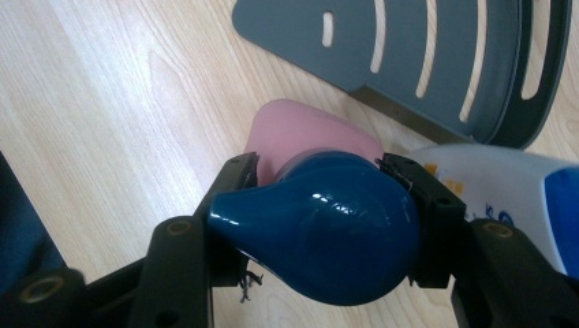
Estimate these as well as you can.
distant one of the point at <471, 145>, the rack seen at <410, 41>	rack seen at <410, 41>
the point at <424, 304> depth (inches)	9.8
closer to camera (the point at <576, 176> vs the point at <564, 135>)	point at <576, 176>
range the point at <564, 135> to the rack seen at <410, 41> (inches)	6.0
the point at <208, 140> range from camera (inches)	8.7
direct distance the point at <251, 32>–the point at <339, 115> (inches)	3.5
the point at <339, 115> depth (from camera) (inches)	8.9
